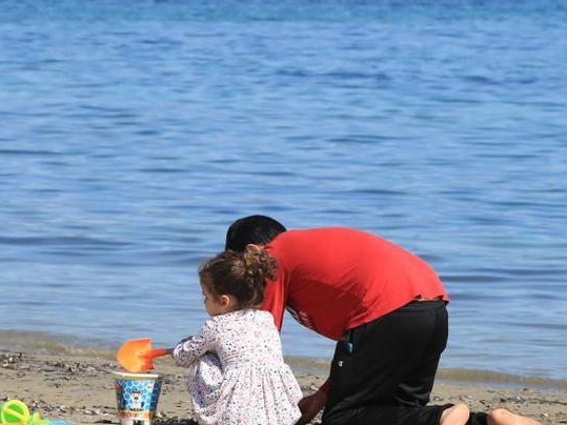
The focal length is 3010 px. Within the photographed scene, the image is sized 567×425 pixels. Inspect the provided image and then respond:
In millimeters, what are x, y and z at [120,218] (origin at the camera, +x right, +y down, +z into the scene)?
(-1353, 48, 24989)

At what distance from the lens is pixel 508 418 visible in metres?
11.7

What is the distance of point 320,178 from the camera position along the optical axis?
2981cm

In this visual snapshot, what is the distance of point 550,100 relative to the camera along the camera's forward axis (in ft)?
147

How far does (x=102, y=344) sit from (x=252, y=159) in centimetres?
1521

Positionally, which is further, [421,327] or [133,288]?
[133,288]

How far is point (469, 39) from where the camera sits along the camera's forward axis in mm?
69363

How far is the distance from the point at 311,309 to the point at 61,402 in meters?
2.15

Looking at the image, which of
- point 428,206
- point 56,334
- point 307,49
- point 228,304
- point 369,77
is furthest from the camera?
point 307,49

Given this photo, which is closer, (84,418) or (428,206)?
(84,418)

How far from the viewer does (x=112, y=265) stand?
69.8ft

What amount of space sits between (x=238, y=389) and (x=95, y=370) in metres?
4.13

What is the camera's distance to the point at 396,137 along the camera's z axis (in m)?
36.7

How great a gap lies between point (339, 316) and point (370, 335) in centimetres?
25

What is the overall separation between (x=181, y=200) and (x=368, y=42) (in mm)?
40826

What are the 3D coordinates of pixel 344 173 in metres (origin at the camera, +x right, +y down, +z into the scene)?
(0.62, -0.40, 30.63)

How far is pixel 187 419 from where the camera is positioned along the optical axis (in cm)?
1318

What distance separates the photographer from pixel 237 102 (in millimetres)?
43871

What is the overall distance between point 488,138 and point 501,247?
45.4 feet

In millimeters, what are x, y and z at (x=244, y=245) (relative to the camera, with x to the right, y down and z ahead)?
(-153, 130, 11827)

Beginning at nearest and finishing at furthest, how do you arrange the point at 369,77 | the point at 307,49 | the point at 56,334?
the point at 56,334 < the point at 369,77 < the point at 307,49

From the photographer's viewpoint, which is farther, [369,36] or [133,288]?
[369,36]

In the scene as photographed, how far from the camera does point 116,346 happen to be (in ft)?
56.6
